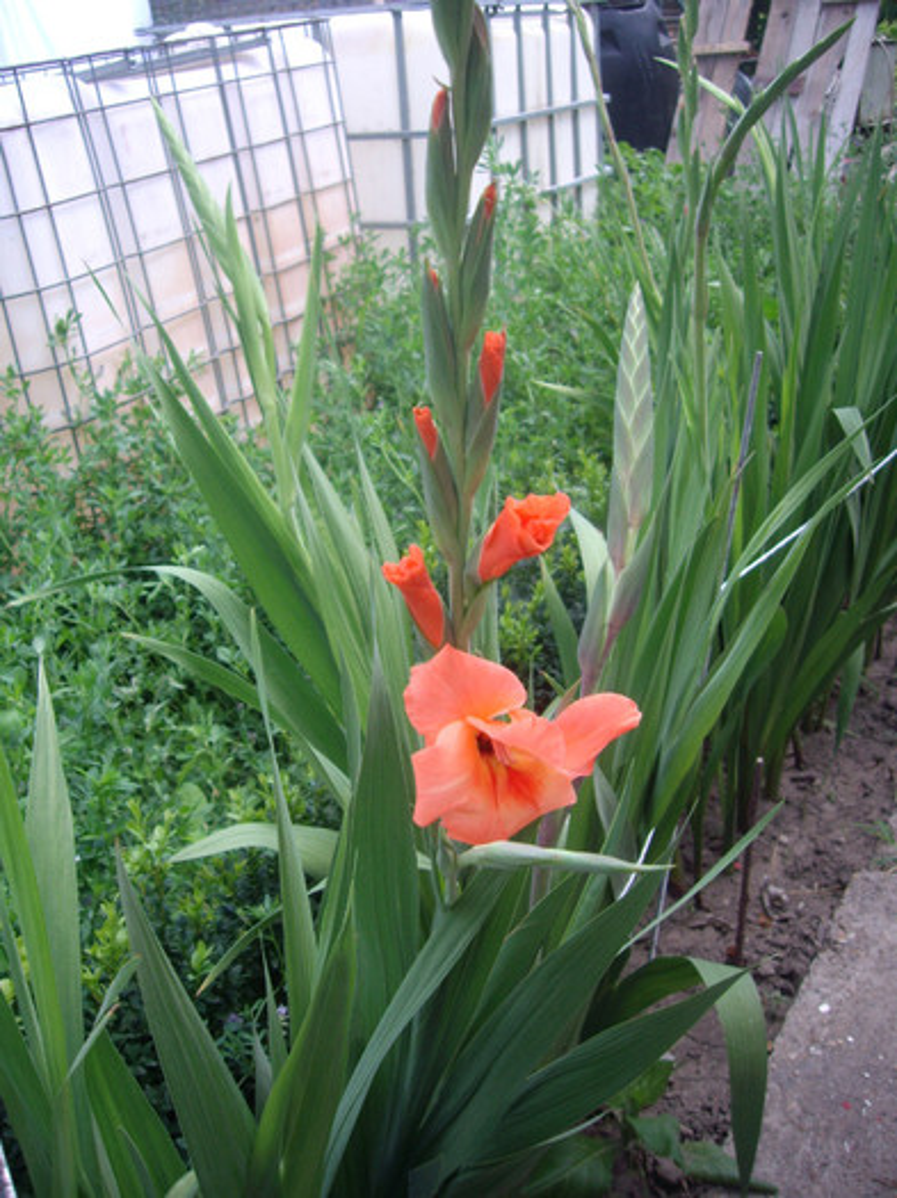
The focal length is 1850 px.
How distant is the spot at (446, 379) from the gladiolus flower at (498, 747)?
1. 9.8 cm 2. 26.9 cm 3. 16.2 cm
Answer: 3
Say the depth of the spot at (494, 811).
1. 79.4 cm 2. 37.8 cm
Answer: 1
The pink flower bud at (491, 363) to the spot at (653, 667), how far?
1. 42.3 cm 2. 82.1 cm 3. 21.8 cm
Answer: 1
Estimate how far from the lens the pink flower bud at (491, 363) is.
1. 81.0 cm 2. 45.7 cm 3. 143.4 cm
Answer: 1
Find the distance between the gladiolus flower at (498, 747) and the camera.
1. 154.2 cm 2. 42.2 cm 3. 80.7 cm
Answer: 3
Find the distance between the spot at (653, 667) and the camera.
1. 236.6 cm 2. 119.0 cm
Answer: 2
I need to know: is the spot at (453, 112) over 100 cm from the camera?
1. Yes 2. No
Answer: 2
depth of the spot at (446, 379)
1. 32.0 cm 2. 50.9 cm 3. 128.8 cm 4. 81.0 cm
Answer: 4
